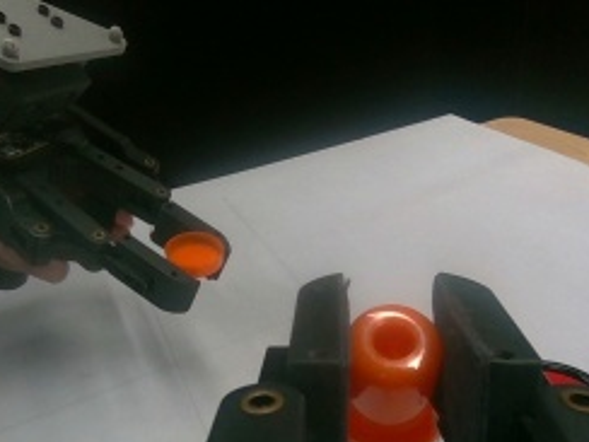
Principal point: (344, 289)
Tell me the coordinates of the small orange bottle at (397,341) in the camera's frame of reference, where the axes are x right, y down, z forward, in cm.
0.9, 0.9, 8.7
